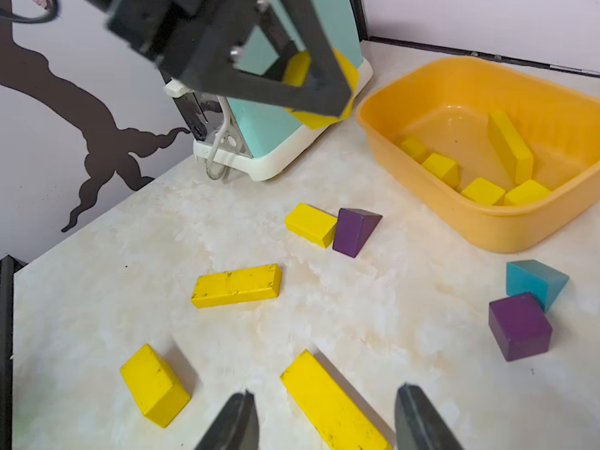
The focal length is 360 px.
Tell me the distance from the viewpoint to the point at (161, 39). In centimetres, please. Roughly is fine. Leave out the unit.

13

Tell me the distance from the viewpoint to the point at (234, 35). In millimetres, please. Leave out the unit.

140

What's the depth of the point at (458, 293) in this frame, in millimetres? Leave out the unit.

300

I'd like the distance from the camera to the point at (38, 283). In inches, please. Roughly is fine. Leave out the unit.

21

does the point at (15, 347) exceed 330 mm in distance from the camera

yep

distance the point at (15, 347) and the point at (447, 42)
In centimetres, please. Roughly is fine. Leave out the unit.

74

